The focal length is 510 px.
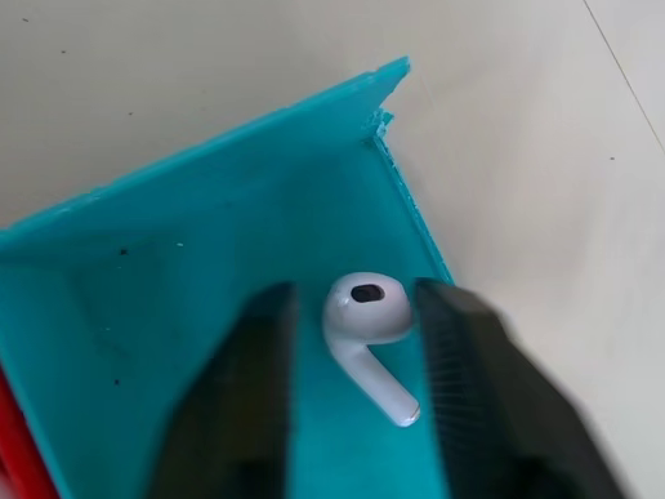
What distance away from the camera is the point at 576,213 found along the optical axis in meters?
0.127

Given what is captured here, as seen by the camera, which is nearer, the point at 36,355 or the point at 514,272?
the point at 36,355

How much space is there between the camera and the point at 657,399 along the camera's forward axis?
0.408 feet

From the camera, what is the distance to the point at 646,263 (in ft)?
0.422

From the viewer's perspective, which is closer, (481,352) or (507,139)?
(481,352)

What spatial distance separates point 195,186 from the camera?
0.296 ft

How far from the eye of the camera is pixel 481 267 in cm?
12.1

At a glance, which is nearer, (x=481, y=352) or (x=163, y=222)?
(x=481, y=352)

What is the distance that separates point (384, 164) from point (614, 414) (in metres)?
0.082

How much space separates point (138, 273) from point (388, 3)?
88 mm

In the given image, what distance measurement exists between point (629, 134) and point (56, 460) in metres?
0.145

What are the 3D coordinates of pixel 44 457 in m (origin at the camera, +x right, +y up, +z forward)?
(-0.043, -0.031, 0.075)

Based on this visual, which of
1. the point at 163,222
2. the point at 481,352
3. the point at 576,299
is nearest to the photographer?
the point at 481,352

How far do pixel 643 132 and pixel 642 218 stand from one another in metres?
0.023

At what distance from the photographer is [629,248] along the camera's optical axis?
0.421 feet

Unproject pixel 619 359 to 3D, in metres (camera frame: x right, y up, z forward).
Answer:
(0.070, -0.027, 0.124)

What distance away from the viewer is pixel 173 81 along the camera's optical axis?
0.118 meters

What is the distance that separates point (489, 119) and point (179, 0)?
3.14 inches

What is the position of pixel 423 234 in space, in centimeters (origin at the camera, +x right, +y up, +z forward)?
(2.0, 0.4, 11.5)

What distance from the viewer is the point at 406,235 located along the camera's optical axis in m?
0.115

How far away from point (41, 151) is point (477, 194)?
0.101 m

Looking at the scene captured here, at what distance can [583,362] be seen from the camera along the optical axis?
0.123 m

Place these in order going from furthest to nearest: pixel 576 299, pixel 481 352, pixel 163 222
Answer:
pixel 576 299 → pixel 163 222 → pixel 481 352
